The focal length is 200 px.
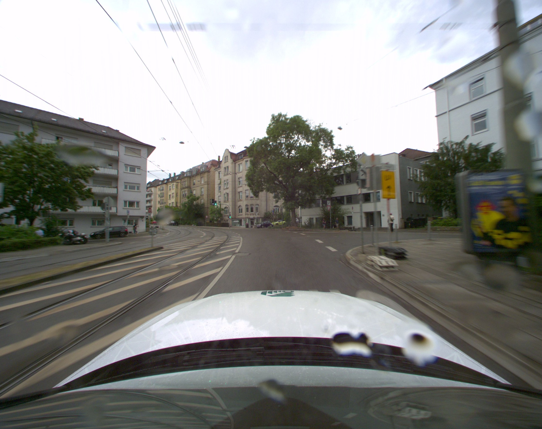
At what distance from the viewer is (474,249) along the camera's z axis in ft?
14.4

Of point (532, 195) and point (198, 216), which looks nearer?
point (532, 195)

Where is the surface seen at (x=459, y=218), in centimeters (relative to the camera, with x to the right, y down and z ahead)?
(418, 11, 458)

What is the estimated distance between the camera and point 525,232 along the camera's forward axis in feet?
14.4

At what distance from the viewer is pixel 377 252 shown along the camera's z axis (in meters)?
6.63

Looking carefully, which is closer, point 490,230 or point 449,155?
point 490,230

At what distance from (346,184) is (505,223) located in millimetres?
27933

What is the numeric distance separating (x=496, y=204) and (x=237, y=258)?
731 centimetres

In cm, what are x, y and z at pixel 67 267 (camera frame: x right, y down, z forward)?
(-690, 178, 673)

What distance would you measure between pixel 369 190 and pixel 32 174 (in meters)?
27.0

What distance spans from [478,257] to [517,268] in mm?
700

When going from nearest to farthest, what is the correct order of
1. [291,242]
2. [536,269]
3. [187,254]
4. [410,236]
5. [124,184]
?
[536,269]
[187,254]
[291,242]
[410,236]
[124,184]

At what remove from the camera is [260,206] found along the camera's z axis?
50810 millimetres

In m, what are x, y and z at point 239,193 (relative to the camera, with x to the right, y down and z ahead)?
(-9.62, -5.51, 55.74)

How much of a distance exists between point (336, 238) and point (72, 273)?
1241cm

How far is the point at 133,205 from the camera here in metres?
36.2

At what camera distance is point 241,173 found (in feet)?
174

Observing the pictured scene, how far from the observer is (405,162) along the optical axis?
2790 cm

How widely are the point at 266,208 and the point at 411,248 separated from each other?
45.5 m

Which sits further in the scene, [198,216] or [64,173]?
[198,216]

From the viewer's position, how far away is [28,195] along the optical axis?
1577 cm

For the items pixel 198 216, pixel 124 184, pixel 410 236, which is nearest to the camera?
pixel 410 236

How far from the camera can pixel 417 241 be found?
9564mm
